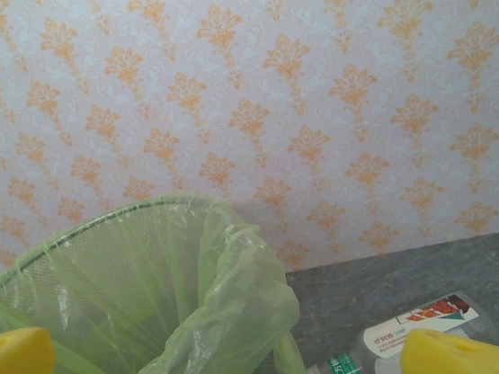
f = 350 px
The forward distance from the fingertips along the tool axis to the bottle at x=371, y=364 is 20.1 cm.
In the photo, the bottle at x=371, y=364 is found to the right of the gripper.
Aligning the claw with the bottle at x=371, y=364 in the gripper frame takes 15.8 cm to the right and 24.2 cm down.
